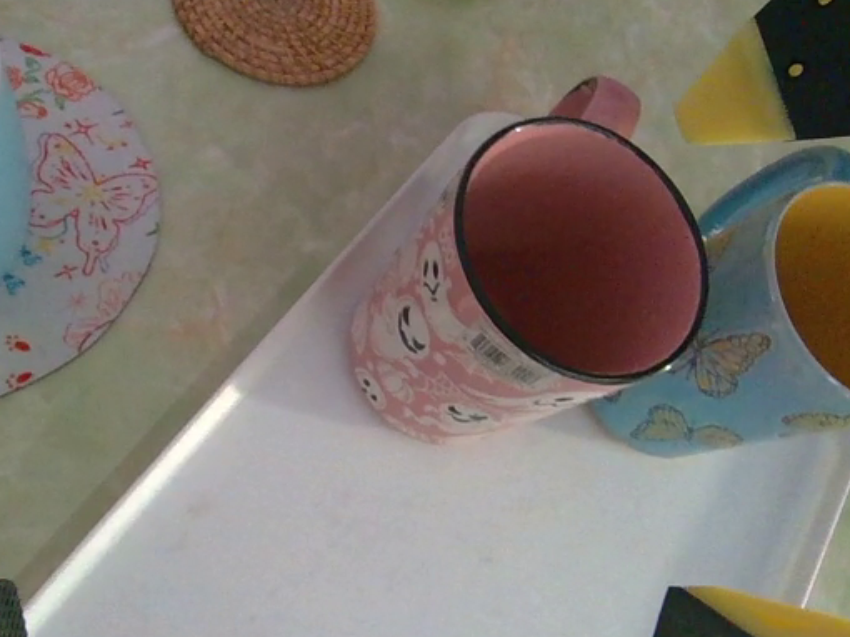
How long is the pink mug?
About 13.3 centimeters.

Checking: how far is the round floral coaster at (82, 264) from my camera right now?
About 27.6 centimeters.

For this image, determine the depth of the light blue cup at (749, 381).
About 23.1 centimeters.

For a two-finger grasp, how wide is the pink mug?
About 7.7 centimeters.

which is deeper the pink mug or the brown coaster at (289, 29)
The brown coaster.

